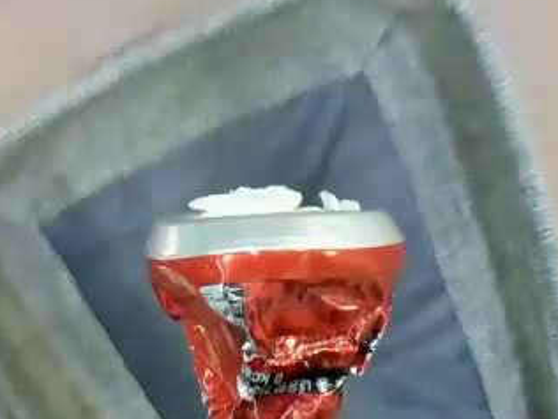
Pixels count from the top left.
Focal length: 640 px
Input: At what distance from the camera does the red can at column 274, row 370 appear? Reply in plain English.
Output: Roughly 109 millimetres.
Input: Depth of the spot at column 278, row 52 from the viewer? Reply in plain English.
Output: It's about 261 millimetres away.
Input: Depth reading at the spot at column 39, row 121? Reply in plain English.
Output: 191 millimetres.
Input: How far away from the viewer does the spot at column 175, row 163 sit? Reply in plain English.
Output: It's about 278 millimetres away.
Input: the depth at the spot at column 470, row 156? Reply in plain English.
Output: It's roughly 276 millimetres from the lens.
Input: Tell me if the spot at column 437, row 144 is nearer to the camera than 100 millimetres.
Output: No.
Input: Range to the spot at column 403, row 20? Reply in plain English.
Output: The camera is 256 millimetres from the spot at column 403, row 20.
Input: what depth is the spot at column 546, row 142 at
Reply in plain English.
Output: Its depth is about 300 millimetres.
